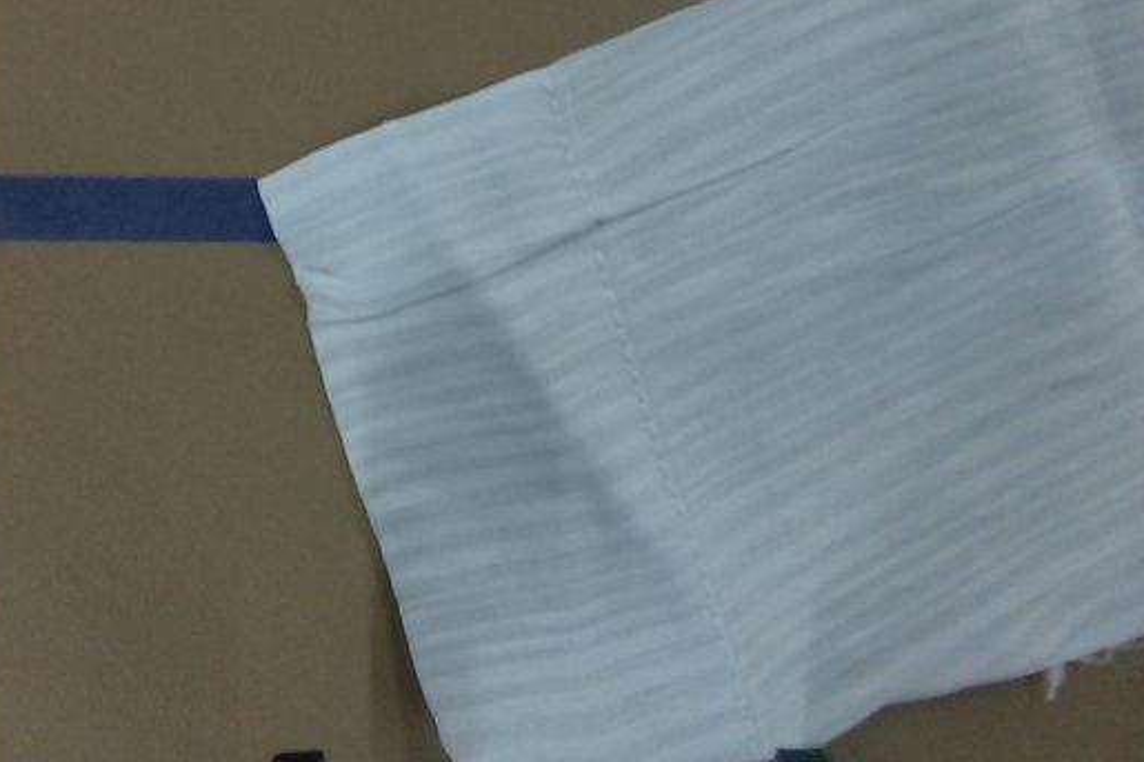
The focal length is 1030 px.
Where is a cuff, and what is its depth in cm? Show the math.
Position in the image: (476, 365)
Endpoints: (366, 506), (641, 418)
Size in pixels = √((641 − 366)² + (506 − 418)²) = 289 px
Real size ≈ 4.5 cm
Depth = focal length × real size ÷ size in pixels = 1030 × 4.5 ÷ 289 = 16.0 cm
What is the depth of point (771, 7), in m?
0.163
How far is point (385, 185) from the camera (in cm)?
15.8
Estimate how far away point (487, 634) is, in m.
0.159
